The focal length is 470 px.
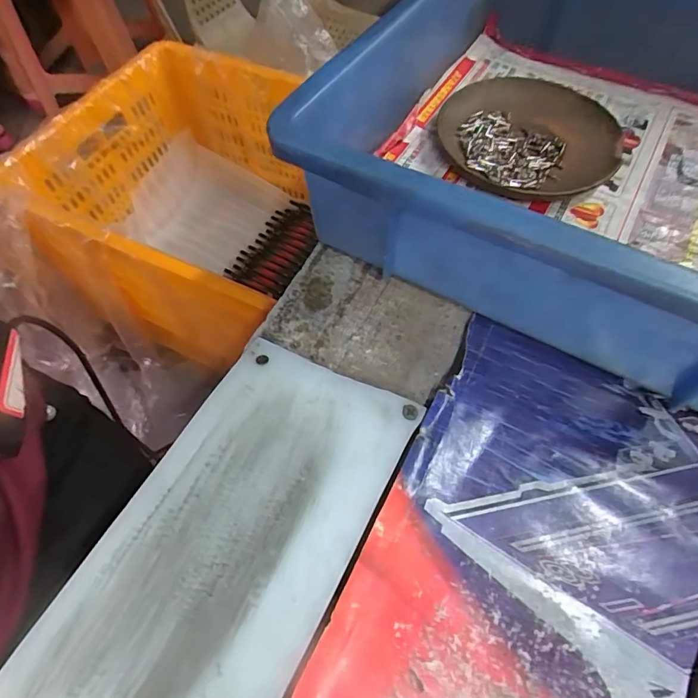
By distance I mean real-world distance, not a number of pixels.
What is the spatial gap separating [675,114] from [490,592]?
0.35m

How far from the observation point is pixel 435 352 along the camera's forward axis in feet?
0.80

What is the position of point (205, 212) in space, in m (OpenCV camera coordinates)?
(-0.247, -0.235, 0.800)

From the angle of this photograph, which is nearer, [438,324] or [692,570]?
[692,570]

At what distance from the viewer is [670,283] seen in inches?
6.72

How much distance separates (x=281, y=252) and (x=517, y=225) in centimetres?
59.0

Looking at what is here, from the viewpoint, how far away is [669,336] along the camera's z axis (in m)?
0.19

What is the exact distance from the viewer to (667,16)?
456mm

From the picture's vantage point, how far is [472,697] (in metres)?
0.17

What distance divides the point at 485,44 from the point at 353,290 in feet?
0.87

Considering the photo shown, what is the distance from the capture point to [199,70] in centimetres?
67.6

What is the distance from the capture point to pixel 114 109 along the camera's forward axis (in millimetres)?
631

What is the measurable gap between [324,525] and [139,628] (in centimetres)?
7.8

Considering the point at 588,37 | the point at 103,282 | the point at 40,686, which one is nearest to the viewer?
the point at 40,686

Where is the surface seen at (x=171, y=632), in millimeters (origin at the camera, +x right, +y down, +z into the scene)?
(-66, 106, 175)

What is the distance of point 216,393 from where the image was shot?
222 mm

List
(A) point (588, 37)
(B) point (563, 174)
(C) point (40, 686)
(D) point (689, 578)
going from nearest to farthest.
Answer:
1. (C) point (40, 686)
2. (D) point (689, 578)
3. (B) point (563, 174)
4. (A) point (588, 37)

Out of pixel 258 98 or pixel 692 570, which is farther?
pixel 258 98

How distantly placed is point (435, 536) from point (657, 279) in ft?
0.43

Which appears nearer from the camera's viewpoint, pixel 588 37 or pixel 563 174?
pixel 563 174

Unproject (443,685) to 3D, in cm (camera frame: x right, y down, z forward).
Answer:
(3.5, 12.4, 17.1)

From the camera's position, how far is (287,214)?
2.581ft

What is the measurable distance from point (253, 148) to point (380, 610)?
725 mm
